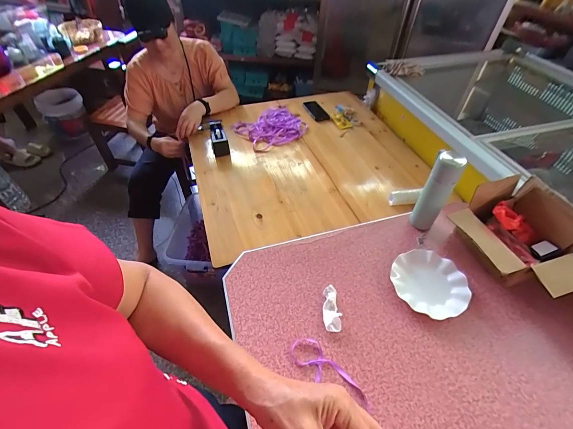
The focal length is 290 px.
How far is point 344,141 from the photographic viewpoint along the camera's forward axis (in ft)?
3.827

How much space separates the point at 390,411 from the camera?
22.05 inches

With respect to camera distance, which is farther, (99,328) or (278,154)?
(278,154)

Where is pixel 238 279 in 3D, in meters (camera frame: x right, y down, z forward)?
(-0.124, 0.168, 0.752)

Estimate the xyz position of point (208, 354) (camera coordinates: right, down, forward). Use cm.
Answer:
(-8.4, 15.1, 31.5)

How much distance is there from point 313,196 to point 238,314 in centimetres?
47.9

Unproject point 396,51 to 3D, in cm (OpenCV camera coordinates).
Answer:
(62.5, -92.5, 165.2)

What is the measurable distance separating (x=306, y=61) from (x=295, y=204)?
159.8 cm

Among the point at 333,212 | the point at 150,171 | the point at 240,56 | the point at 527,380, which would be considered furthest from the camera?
the point at 240,56

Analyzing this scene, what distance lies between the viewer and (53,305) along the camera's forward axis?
0.661ft

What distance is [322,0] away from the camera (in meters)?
1.445

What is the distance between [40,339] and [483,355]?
76.0cm

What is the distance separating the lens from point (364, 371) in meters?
0.609

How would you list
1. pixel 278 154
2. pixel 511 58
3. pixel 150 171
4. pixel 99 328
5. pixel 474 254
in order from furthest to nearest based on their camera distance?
pixel 511 58, pixel 150 171, pixel 278 154, pixel 474 254, pixel 99 328

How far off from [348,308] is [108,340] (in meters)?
0.571

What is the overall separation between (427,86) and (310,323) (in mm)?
1369

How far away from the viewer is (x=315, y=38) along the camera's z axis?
5.736ft

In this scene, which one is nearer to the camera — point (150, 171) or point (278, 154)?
point (278, 154)

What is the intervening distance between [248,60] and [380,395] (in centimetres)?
217.6

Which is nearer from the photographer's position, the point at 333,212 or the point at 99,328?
the point at 99,328

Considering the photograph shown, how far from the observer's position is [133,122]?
1395 mm

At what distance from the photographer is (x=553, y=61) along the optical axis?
5.173 ft

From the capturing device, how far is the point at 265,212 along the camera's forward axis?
36.79 inches
